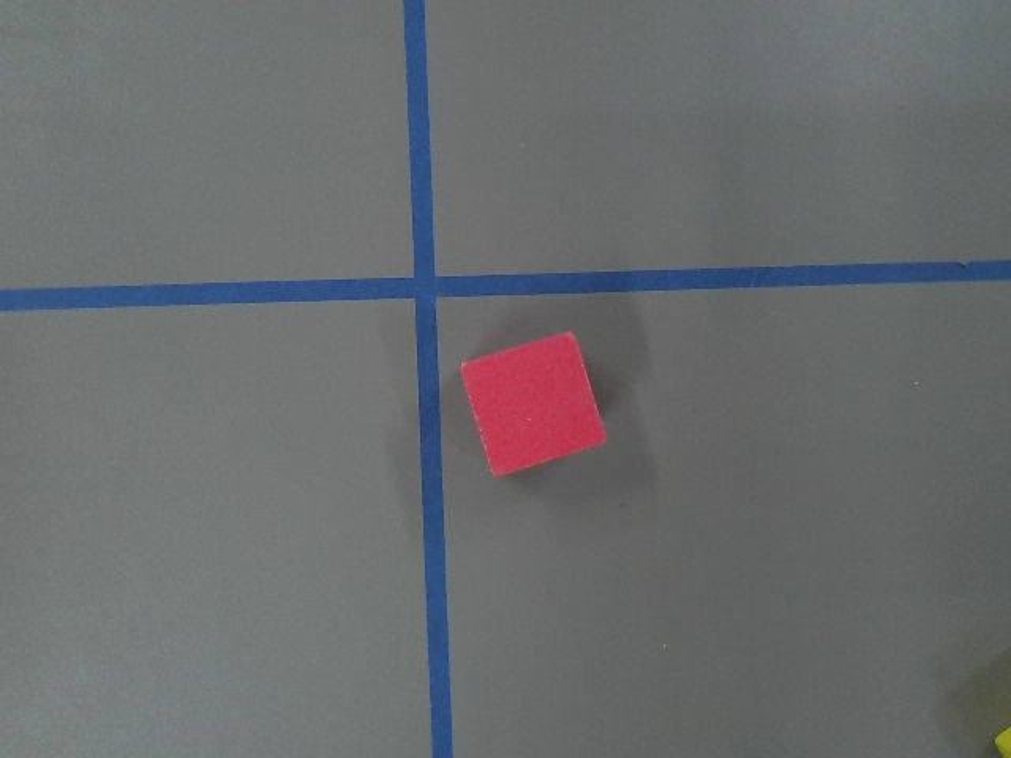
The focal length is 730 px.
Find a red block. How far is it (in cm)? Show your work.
Location: (528, 390)
Edge pixels: (476, 421), (590, 385)
Span in the image = √((590 - 476)² + (421 - 385)²) = 120 px
True span ≈ 4.9 cm
Distance from the camera = focal length × true span / span in the image = 730 × 4.9 / 120 = 29.8 cm
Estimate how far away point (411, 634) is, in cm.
35.0
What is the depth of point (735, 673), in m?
0.360
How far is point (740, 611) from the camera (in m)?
0.359
